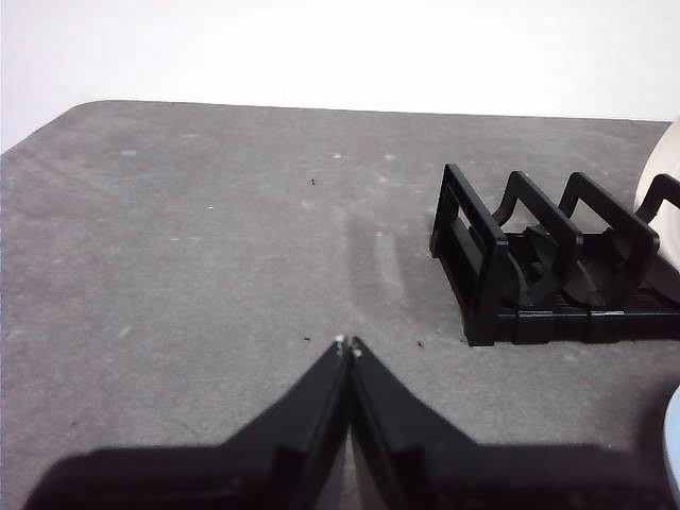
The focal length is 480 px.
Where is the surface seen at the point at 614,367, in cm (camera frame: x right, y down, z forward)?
(16.6, 6.9, 30.2)

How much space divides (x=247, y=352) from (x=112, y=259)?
0.484 ft

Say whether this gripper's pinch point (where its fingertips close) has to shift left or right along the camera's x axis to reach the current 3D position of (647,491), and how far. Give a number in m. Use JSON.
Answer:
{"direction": "right", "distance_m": 0.033}

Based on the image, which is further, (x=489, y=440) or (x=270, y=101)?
(x=270, y=101)

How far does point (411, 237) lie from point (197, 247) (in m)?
0.180

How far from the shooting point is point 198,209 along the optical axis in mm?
440

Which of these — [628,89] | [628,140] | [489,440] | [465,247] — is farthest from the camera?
[628,89]

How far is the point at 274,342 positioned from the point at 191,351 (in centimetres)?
4.9

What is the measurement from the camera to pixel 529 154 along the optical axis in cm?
61.6

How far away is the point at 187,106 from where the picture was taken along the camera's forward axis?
0.704 metres

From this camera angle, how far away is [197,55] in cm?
68.9

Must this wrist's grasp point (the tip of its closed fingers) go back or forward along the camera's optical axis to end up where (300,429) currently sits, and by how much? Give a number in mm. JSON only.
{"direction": "back", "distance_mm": 50}

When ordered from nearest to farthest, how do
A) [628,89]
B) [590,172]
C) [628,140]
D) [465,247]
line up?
[465,247] < [590,172] < [628,140] < [628,89]

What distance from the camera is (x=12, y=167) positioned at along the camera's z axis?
492 millimetres

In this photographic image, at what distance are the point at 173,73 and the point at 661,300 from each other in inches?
26.03

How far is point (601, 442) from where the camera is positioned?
0.833ft

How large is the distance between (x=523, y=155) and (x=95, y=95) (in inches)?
23.86

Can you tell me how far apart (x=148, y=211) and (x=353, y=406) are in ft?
1.228

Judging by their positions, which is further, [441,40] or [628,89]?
[628,89]

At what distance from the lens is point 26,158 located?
0.512m

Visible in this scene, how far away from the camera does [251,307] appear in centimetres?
32.7

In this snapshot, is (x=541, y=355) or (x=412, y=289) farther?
(x=412, y=289)

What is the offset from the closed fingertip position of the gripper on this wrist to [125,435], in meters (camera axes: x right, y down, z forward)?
(-0.110, 0.062, 0.107)

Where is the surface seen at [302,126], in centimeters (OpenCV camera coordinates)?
(-6.2, -17.6, 65.8)

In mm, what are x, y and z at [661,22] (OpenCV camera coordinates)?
(453, -338, 696)

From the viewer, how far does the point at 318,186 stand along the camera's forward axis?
49.9 cm

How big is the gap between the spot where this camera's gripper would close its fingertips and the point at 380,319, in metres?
0.196
